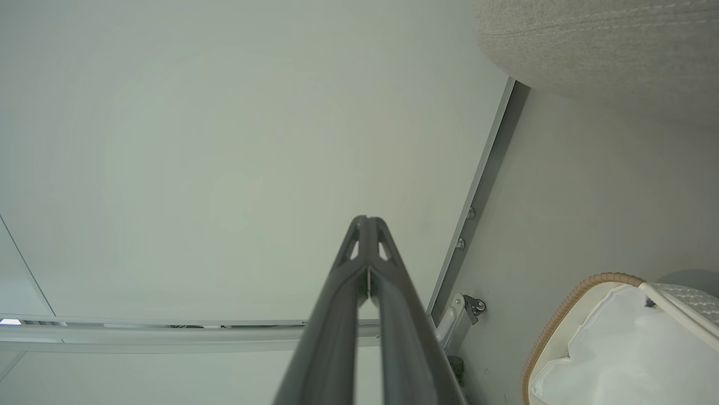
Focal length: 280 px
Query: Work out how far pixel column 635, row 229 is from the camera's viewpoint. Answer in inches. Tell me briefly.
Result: The range from the camera to pixel column 635, row 229 is 16.0 inches.
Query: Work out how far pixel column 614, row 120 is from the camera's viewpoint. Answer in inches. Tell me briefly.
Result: The range from the camera to pixel column 614, row 120 is 17.6 inches.
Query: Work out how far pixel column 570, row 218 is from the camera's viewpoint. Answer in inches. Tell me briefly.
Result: The range from the camera to pixel column 570, row 218 is 20.5 inches.
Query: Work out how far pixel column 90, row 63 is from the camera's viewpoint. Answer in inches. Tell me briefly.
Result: The range from the camera to pixel column 90, row 63 is 19.1 inches.
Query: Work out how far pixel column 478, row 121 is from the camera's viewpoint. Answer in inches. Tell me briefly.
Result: The range from the camera to pixel column 478, row 121 is 25.4 inches.
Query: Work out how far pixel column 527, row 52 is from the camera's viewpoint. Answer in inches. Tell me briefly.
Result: The range from the camera to pixel column 527, row 52 is 9.7 inches.
